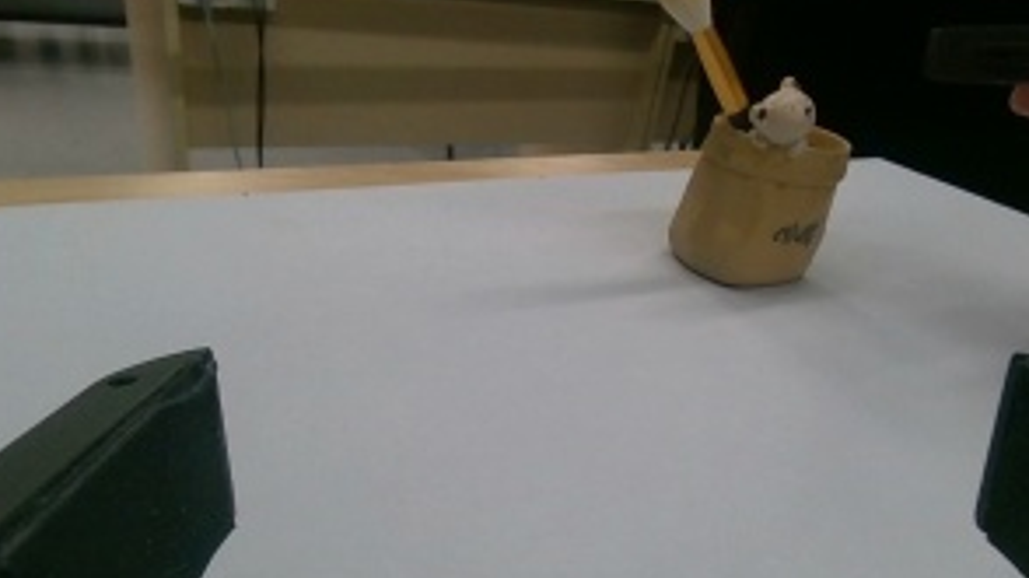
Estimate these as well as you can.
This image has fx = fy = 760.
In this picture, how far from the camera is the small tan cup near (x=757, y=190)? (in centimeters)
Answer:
38.5cm
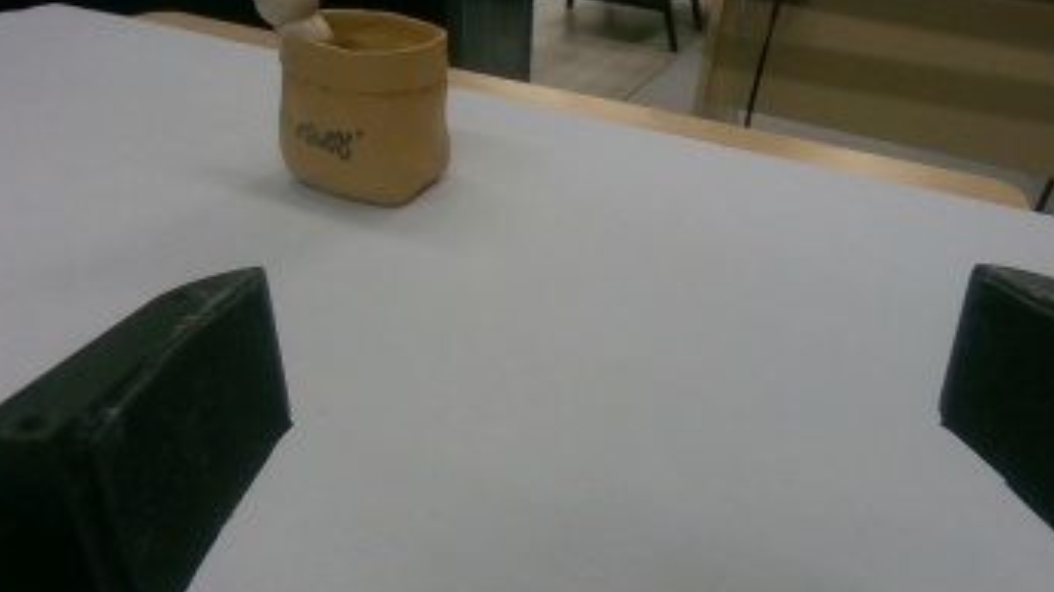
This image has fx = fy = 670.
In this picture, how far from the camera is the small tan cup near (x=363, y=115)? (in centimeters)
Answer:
30.7cm
